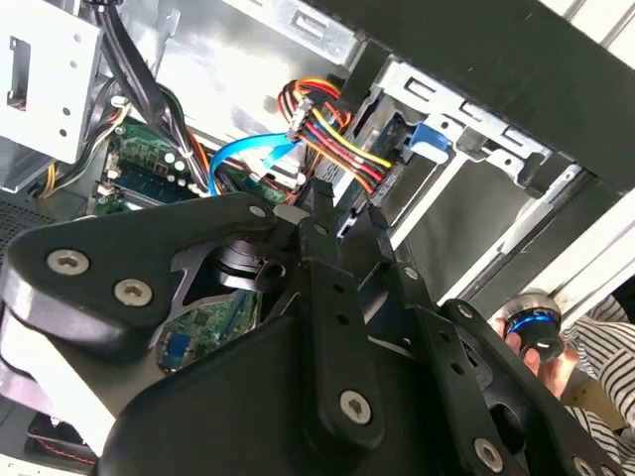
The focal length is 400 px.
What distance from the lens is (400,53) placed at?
0.445ft

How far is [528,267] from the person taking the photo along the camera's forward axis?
0.628 feet

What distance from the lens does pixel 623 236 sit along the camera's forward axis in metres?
0.396

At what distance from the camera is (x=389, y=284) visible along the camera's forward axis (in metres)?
0.118

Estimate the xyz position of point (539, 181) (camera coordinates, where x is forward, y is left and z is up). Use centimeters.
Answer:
(17.0, -9.7, 2.4)

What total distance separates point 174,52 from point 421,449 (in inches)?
12.33

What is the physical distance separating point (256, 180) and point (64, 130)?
14.2cm

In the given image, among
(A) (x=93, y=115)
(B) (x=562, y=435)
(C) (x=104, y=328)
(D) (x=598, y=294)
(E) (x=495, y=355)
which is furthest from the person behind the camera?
(D) (x=598, y=294)

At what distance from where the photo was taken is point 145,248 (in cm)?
7.9

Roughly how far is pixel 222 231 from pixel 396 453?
0.060 meters

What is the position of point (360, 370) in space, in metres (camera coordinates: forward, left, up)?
(0.071, -0.008, -0.024)

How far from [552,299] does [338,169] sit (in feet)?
1.193

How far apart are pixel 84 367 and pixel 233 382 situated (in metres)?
0.024

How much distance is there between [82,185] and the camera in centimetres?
35.0

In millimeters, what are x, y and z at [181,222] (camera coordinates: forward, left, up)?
(91, 31, 3)

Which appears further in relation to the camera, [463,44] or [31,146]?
[31,146]

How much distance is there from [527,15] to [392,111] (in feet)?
0.208

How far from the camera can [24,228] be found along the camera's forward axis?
0.999 feet

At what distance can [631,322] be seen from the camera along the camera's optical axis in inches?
27.50

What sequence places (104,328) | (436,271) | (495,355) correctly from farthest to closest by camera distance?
(436,271) → (495,355) → (104,328)

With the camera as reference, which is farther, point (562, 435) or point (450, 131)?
point (450, 131)

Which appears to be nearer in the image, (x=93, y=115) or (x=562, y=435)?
(x=562, y=435)

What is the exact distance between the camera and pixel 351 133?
221 mm
